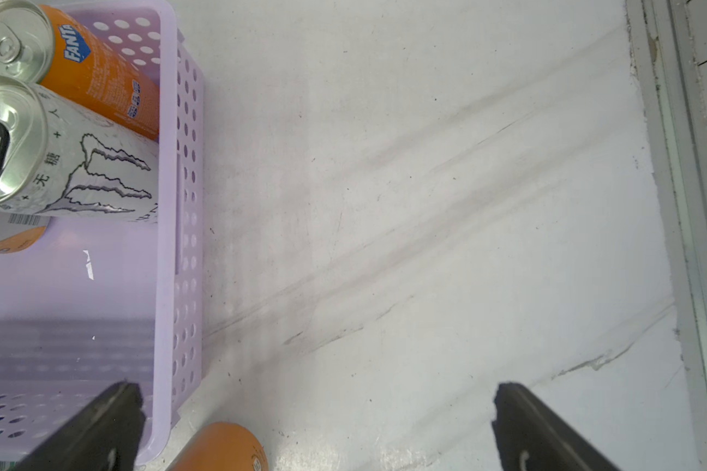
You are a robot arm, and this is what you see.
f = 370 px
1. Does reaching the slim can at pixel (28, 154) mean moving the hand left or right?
Measured against the claw, the slim can at pixel (28, 154) lies left.
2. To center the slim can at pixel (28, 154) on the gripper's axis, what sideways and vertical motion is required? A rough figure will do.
In the end effector's frame, pointing the fingers straight at the slim can at pixel (28, 154) calls for a shift of 0.13 m to the left and 0.03 m up.
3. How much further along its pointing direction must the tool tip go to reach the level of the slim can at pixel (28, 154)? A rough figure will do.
The approach depth from the fingertips to the slim can at pixel (28, 154) is about 0.08 m.
